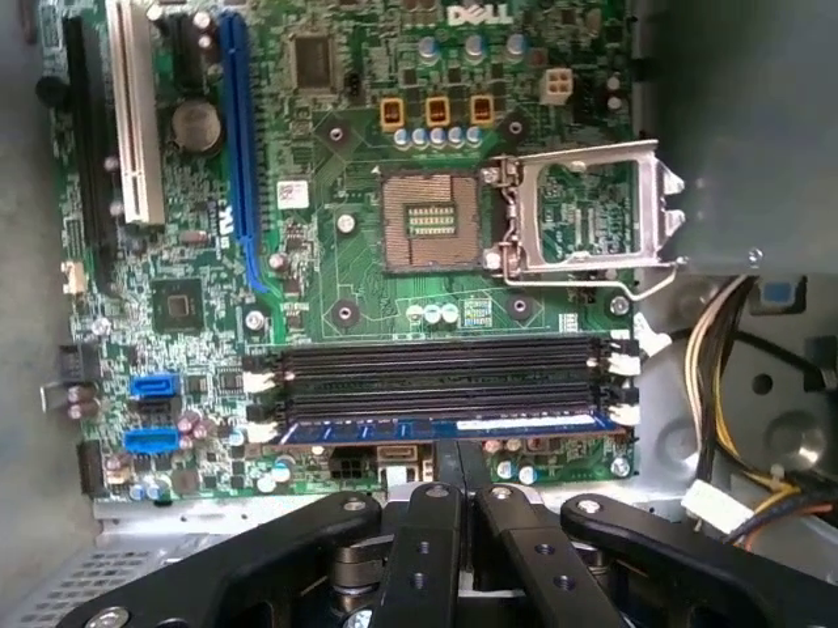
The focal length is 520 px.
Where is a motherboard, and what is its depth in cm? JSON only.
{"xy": [301, 313], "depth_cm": 22.2}
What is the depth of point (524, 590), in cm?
8.1
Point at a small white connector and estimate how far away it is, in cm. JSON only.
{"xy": [557, 81], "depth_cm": 20.1}
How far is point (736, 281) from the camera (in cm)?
20.9
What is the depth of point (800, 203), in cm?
13.6
